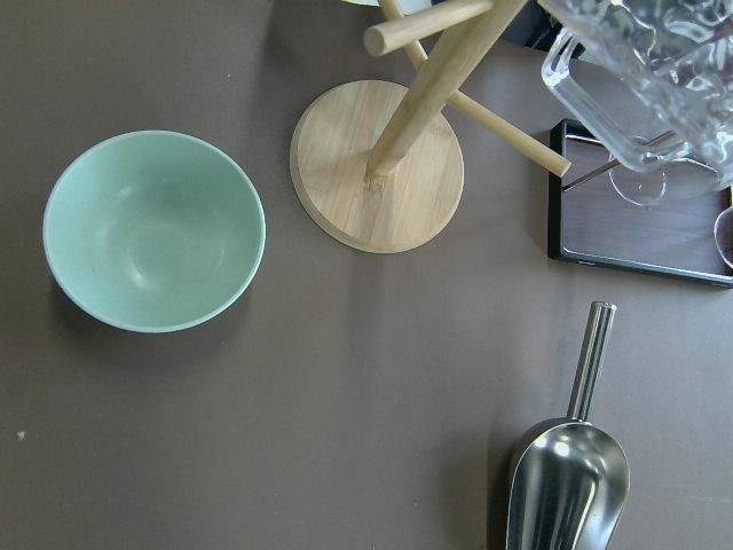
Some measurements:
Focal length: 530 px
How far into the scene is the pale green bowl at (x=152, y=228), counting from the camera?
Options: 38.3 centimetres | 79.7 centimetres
38.3 centimetres
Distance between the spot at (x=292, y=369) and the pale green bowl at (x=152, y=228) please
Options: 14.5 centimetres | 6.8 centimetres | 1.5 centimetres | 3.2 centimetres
14.5 centimetres
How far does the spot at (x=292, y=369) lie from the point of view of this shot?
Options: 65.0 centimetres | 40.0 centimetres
40.0 centimetres
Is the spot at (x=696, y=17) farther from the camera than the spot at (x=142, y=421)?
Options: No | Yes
No
